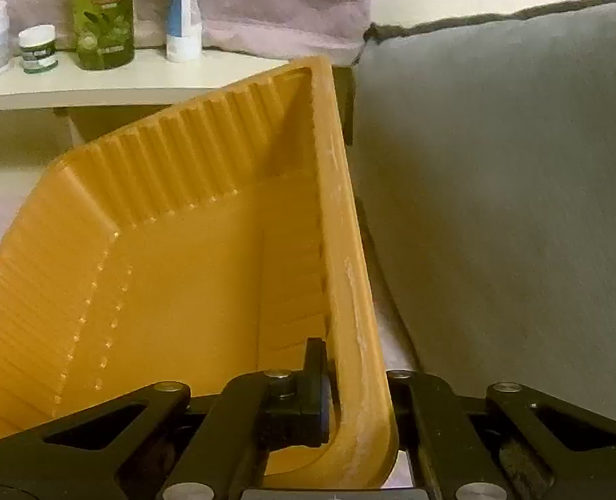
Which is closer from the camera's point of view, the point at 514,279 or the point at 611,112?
the point at 611,112

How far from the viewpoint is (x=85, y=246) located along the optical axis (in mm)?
279

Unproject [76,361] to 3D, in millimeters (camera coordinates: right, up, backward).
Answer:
(-118, -57, -232)

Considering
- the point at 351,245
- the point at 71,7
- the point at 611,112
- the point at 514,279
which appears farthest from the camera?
the point at 71,7

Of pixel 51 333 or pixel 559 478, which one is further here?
pixel 51 333

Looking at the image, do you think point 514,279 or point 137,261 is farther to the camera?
point 137,261

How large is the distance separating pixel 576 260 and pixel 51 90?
336 millimetres

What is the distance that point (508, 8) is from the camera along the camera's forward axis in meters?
0.40

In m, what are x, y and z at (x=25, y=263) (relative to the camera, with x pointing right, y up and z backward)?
(-0.146, -0.008, -0.231)

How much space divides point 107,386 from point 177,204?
0.407ft

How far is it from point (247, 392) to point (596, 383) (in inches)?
6.07

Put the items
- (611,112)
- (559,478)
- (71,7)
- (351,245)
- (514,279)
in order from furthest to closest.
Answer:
(71,7)
(514,279)
(611,112)
(351,245)
(559,478)

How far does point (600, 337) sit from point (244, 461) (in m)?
0.16

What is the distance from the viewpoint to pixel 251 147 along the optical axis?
281 mm

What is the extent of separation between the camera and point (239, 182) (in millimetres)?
293

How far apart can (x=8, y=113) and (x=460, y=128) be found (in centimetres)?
39.8

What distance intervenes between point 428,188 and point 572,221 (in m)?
0.08

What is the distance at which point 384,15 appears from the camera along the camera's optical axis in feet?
1.32

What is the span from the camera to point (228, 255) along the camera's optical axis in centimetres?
25.6

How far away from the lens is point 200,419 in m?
0.09

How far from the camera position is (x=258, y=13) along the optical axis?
1.164ft

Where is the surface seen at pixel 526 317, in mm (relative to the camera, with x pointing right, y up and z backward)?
(93, -29, -200)

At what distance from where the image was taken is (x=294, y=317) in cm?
21.1
